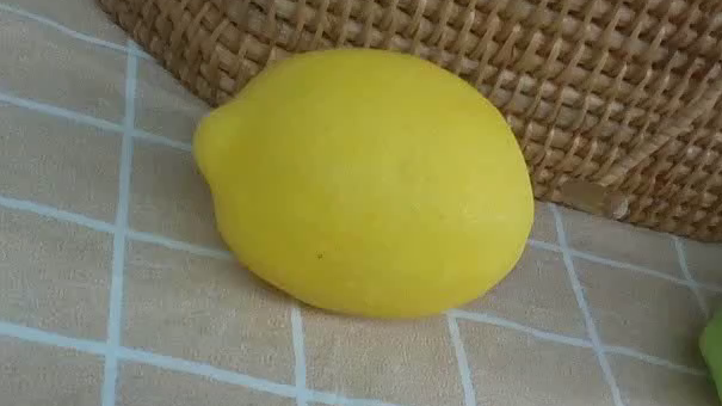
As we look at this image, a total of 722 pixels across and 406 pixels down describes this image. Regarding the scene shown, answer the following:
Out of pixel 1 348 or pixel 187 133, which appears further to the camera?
pixel 187 133

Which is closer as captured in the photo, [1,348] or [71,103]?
[1,348]

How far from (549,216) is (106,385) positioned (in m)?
0.192

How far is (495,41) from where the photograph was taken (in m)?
0.303

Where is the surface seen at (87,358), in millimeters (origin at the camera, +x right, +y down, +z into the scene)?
(-65, 37, 249)

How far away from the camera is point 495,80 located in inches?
12.19

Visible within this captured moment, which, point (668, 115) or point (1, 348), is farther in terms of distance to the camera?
point (668, 115)

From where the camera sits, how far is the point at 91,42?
13.34 inches

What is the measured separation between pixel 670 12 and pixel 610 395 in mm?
112

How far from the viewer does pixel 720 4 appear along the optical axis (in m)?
0.299

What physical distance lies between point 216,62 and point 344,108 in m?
0.067

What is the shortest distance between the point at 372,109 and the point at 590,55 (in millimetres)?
81

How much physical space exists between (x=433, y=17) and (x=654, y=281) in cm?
14.6

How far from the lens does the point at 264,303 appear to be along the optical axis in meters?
0.290

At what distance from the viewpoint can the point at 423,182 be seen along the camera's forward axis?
9.84 inches

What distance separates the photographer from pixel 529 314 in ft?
1.126

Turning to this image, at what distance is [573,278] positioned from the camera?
368mm

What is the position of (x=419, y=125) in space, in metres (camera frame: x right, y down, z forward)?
(0.013, -0.018, 0.256)

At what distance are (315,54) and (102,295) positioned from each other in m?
0.081

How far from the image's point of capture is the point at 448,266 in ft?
0.846

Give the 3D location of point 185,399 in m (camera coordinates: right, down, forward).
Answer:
(-0.042, 0.047, 0.254)
